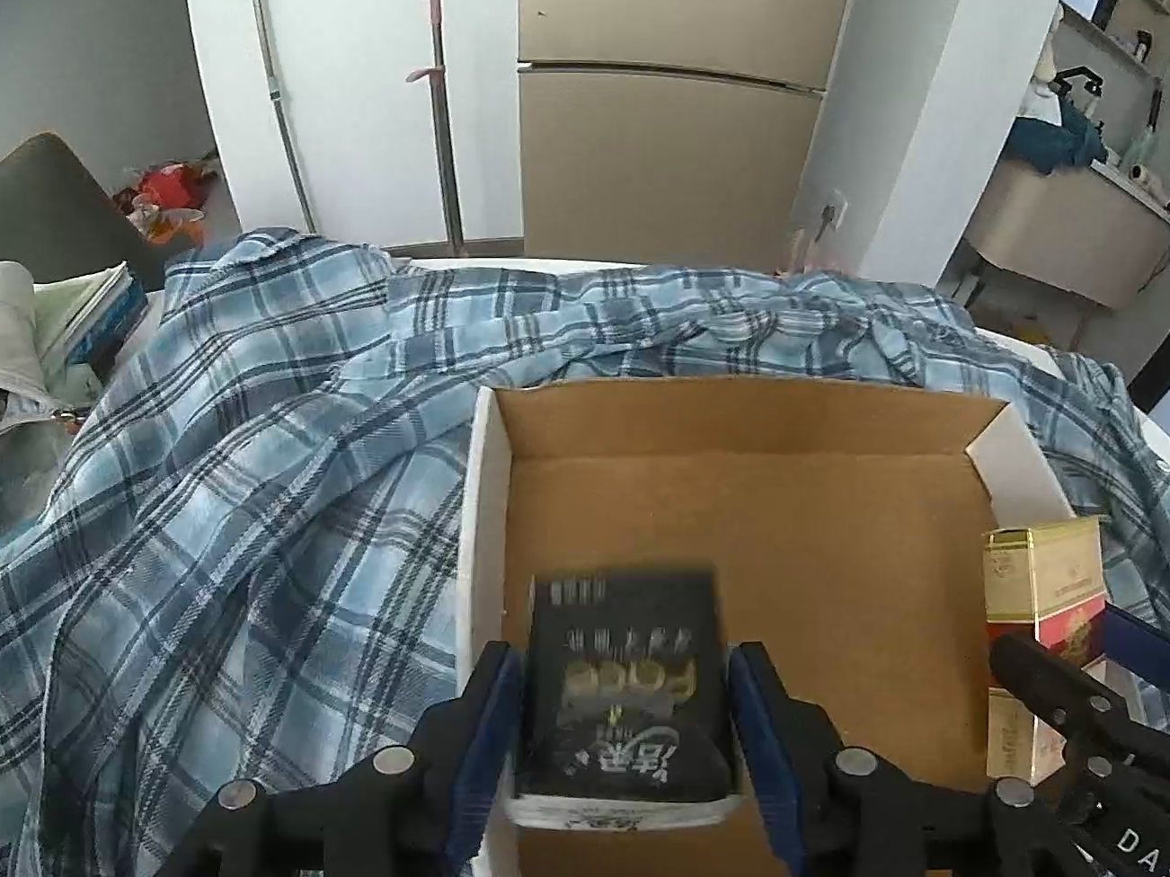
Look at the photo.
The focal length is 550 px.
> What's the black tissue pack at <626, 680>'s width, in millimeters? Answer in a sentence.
Side to side, the width of the black tissue pack at <626, 680> is about 41 mm.
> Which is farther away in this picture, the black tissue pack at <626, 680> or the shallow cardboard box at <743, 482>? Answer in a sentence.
Of the black tissue pack at <626, 680> and the shallow cardboard box at <743, 482>, the more remote from the camera is the shallow cardboard box.
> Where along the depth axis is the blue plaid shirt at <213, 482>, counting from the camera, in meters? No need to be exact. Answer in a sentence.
The z-distance from the camera to the blue plaid shirt at <213, 482> is 0.18 m.
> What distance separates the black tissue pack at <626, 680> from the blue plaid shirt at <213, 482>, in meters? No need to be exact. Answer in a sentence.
Measured point to point, the black tissue pack at <626, 680> and the blue plaid shirt at <213, 482> are 0.19 m apart.
